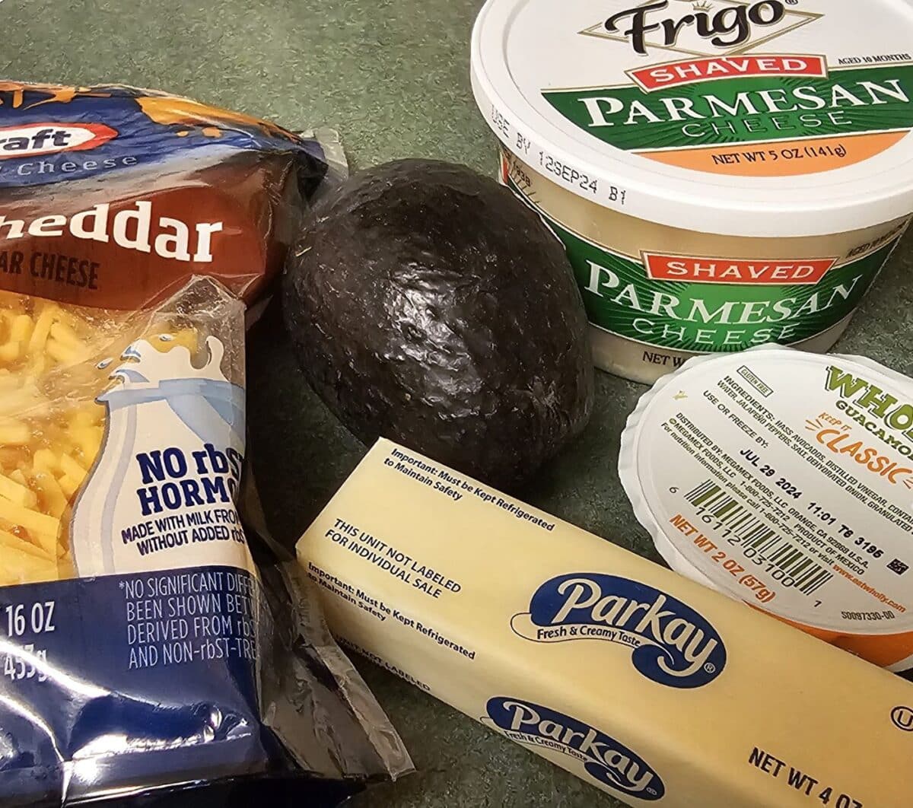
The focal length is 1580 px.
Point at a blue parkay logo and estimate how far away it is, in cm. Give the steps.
Location: (627, 624)
Edge pixels: (532, 596), (724, 656)
Span in pixels = √((724 - 532)² + (656 - 596)²) = 201 px
Actual span ≈ 3.8 cm
Depth = focal length × actual span / span in pixels = 1580 × 3.8 / 201 = 29.9 cm
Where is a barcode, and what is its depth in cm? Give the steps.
Location: (759, 537)
Edge pixels: (692, 489), (822, 584)
Span in pixels = √((822 - 692)² + (584 - 489)²) = 161 px
Actual span ≈ 3.4 cm
Depth = focal length × actual span / span in pixels = 1580 × 3.4 / 161 = 33.4 cm
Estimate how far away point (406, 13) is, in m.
0.483
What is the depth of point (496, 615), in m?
0.299
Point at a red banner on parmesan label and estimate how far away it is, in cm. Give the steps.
Location: (726, 68)
Edge pixels: (630, 76), (825, 61)
Span in pixels = √((825 - 630)² + (76 - 61)²) = 196 px
Actual span ≈ 4.6 cm
Depth = focal length × actual span / span in pixels = 1580 × 4.6 / 196 = 37.1 cm
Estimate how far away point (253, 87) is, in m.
0.458
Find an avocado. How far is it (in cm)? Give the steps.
Location: (442, 319)
Edge pixels: (329, 195), (560, 447)
Span in pixels = √((560 - 329)² + (447 - 195)²) = 342 px
Actual span ≈ 7.1 cm
Depth = focal length × actual span / span in pixels = 1580 × 7.1 / 342 = 32.8 cm
